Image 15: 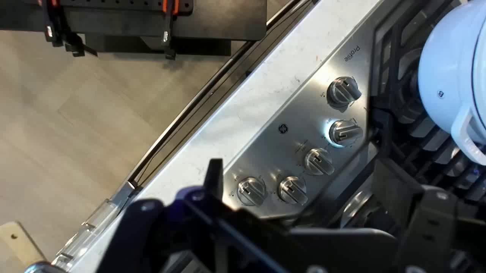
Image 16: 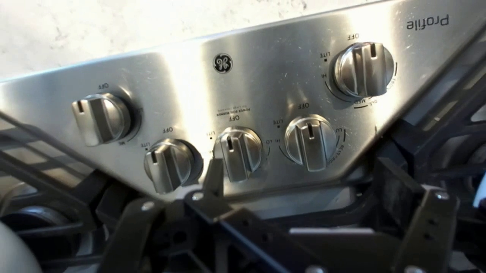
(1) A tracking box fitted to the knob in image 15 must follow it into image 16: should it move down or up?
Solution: Up
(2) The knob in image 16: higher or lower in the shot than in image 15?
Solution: Higher
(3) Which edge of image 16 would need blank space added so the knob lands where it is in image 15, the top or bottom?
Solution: Top
